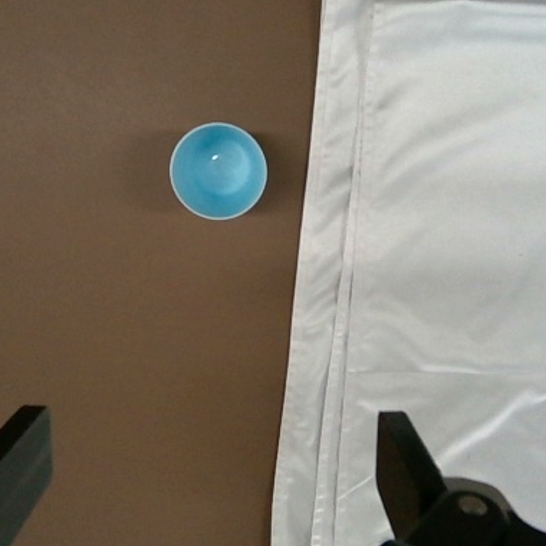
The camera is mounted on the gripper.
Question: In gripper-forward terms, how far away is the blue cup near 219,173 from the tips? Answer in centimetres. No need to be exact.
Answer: 36 centimetres

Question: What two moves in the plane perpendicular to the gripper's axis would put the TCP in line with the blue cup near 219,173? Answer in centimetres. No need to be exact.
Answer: left: 2 centimetres / up: 8 centimetres

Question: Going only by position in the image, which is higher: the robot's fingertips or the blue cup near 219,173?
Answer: the blue cup near 219,173

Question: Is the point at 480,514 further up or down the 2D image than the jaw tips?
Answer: down

